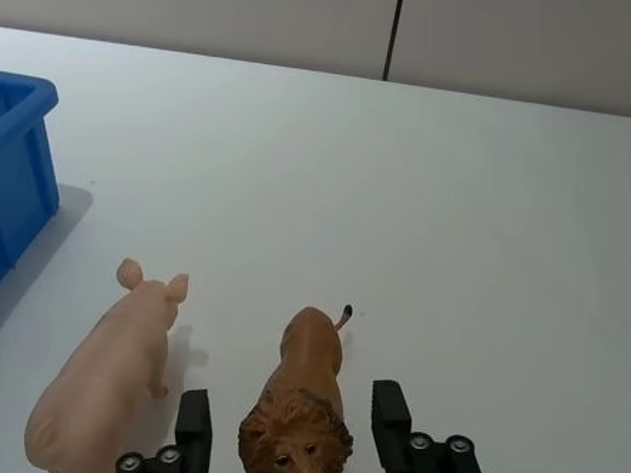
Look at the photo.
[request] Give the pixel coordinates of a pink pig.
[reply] column 100, row 382
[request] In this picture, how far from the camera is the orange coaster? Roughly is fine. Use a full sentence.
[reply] I can't tell, because I don't see any orange coaster.
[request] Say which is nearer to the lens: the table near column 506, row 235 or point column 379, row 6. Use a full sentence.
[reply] Of the table near column 506, row 235 and point column 379, row 6, the one in front from the camera's view is the table near column 506, row 235.
